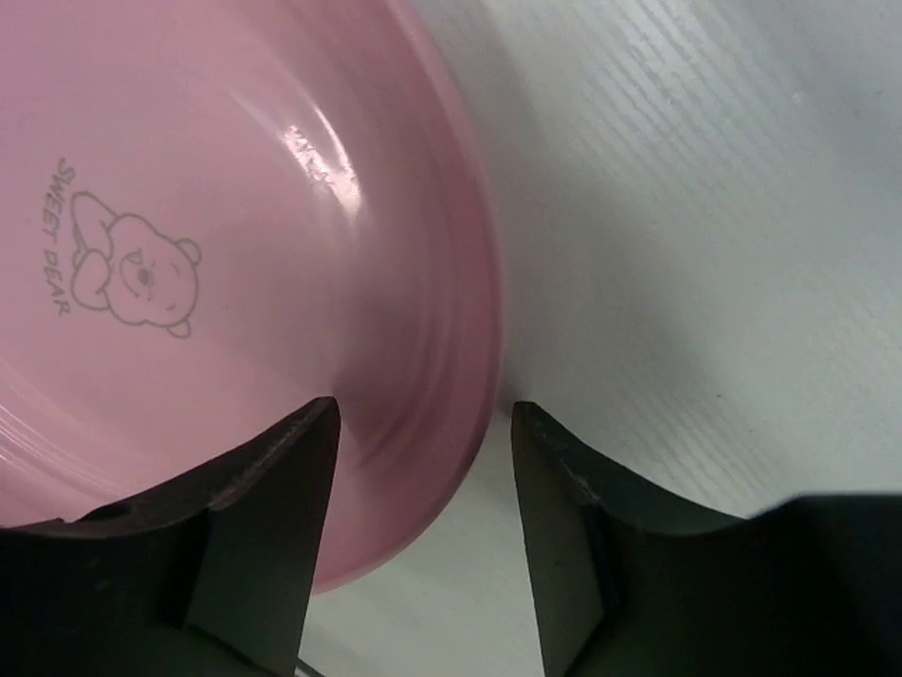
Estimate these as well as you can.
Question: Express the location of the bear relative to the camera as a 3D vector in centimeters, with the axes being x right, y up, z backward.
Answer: (-8.3, 2.0, -14.7)

